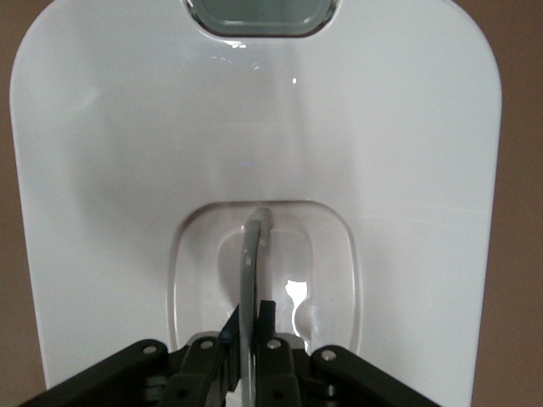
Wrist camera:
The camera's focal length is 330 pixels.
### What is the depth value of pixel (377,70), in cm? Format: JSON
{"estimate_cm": 14.3}

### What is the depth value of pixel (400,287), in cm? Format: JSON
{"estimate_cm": 16.6}

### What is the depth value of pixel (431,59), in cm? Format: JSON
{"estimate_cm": 14.1}

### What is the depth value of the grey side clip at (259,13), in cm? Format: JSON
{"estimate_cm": 14.0}

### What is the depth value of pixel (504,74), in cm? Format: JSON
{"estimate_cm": 34.4}

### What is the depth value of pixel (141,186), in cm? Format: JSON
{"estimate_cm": 15.4}

